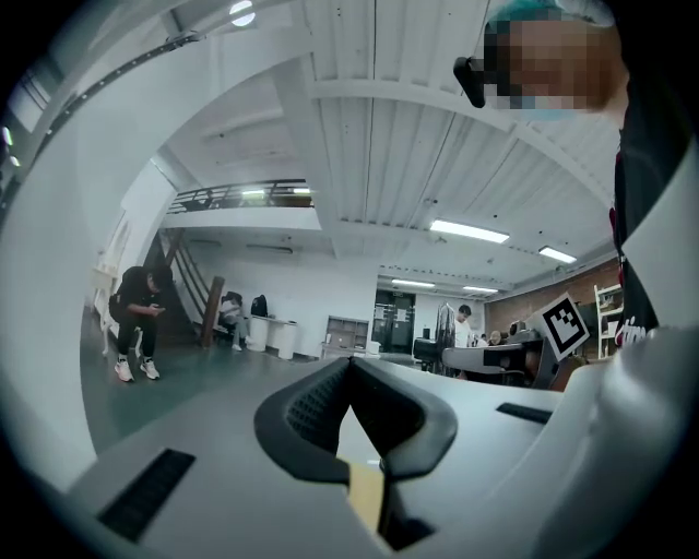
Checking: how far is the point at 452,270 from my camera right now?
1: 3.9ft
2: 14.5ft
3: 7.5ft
2

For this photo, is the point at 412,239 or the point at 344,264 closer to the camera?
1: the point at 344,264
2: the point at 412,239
2

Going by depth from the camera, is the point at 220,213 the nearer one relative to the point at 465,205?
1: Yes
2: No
2

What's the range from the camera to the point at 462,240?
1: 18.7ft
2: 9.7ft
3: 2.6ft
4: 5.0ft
2

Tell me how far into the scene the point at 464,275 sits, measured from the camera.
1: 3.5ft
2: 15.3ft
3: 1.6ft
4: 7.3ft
2

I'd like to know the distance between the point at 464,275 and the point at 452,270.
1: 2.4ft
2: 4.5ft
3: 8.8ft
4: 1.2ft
1

